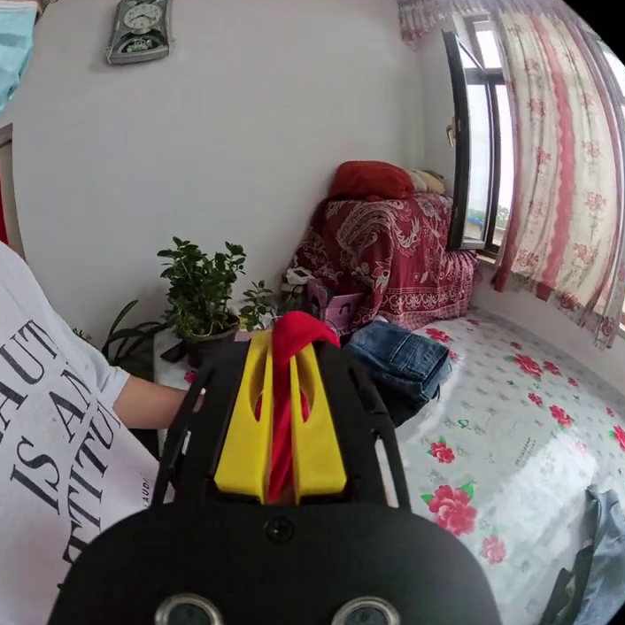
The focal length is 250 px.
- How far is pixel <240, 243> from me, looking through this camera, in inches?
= 51.3
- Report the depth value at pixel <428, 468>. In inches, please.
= 23.5
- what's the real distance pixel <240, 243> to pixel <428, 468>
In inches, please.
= 51.4
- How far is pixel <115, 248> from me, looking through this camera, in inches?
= 36.7
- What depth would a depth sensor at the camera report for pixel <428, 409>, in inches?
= 32.5
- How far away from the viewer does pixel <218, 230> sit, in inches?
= 47.7
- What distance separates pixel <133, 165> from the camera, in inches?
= 33.4
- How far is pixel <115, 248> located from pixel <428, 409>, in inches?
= 59.8
